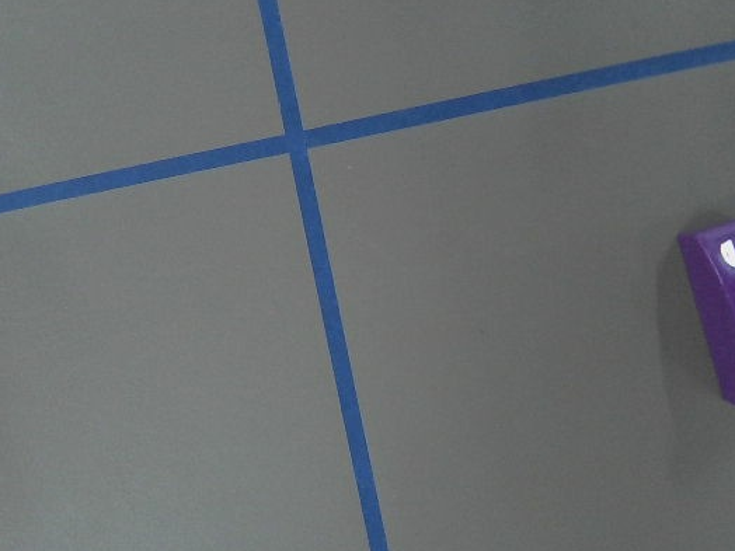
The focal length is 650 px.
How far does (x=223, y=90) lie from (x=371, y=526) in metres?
0.254

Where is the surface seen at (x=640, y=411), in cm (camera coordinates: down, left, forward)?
(7.5, -15.0, 36.4)

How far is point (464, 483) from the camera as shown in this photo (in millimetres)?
364

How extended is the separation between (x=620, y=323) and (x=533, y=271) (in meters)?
0.055

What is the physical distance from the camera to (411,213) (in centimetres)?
35.7

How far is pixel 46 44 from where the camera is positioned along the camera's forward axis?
0.349 m

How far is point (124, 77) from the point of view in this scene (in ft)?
1.151

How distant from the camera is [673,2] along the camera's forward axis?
1.162ft

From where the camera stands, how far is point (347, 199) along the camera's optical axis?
0.356m

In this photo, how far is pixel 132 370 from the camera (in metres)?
0.358

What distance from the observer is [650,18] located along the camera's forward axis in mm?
354

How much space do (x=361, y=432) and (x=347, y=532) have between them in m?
0.058

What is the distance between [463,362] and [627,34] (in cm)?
19.5

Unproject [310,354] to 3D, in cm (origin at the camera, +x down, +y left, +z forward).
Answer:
(4.4, 3.1, 35.9)

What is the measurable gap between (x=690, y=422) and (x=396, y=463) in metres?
0.163

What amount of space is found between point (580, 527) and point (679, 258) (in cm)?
15.8

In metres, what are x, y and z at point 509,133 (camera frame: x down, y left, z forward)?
(-0.076, -0.076, 0.356)

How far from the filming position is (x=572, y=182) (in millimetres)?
358
